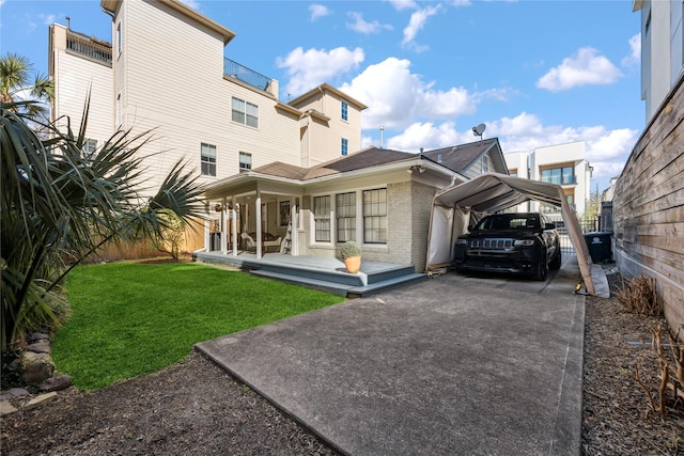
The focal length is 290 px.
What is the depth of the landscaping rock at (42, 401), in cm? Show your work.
Endpoints: (22, 408), (57, 392)
Real span: about 32.4 cm
Apparent span = sqrt((57 - 22)^2 + (408 - 392)^2) = 38 px
Depth = focal length * real span / apparent span = 290 * 32.4 / 38 = 247.3 cm
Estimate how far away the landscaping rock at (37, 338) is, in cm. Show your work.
Endpoints: (28, 338), (49, 336)
Real span: about 26.8 cm
Apparent span = sqrt((49 - 28)^2 + (338 - 336)^2) = 21 px
Depth = focal length * real span / apparent span = 290 * 26.8 / 21 = 370.1 cm
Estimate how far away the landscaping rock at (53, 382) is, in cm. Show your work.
Endpoints: (38, 388), (71, 379)
Real span: about 32.2 cm
Apparent span = sqrt((71 - 38)^2 + (388 - 379)^2) = 34 px
Depth = focal length * real span / apparent span = 290 * 32.2 / 34 = 274.6 cm
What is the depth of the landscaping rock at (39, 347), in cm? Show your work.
Endpoints: (26, 346), (50, 346)
Real span: about 27.4 cm
Apparent span = 50 - 26 = 24 px
Depth = focal length * real span / apparent span = 290 * 27.4 / 24 = 331.1 cm
